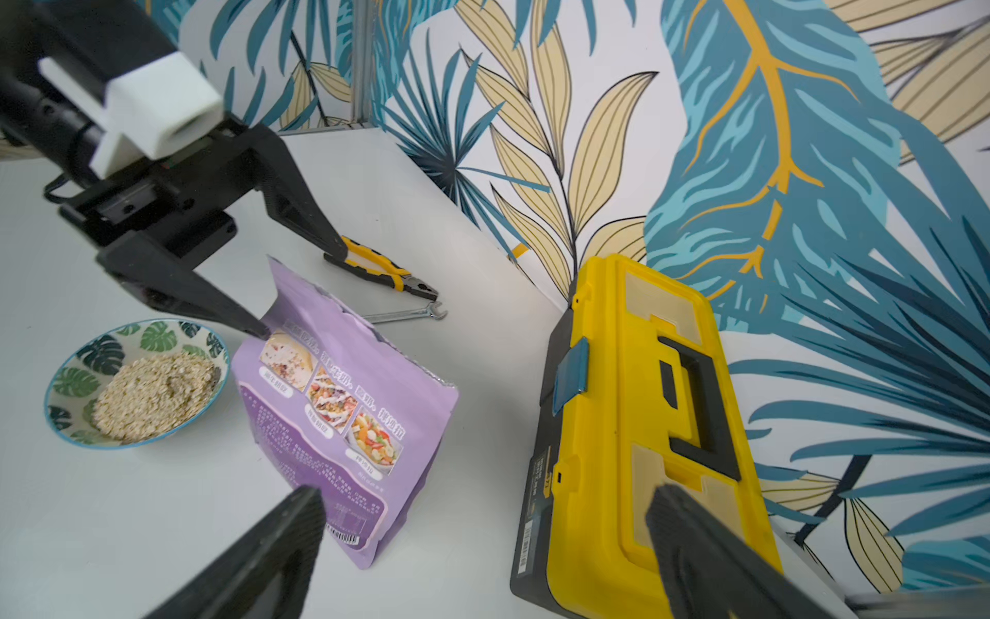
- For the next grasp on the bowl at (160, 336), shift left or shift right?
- Confirmed: left.
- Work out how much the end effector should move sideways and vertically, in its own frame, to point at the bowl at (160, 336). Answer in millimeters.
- Move 333 millimeters left and 96 millimeters down.
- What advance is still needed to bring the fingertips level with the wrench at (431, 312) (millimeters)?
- 399 millimeters or so.
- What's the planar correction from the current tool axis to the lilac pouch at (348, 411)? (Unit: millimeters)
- Shift 100 millimeters left and 86 millimeters down.
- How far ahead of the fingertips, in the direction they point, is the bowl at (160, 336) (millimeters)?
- Approx. 235 millimeters.
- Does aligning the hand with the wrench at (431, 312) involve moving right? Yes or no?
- no
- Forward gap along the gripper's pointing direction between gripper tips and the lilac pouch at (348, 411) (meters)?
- 0.127 meters.
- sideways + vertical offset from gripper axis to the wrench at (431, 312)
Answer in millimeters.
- Go 87 millimeters left and 155 millimeters down.
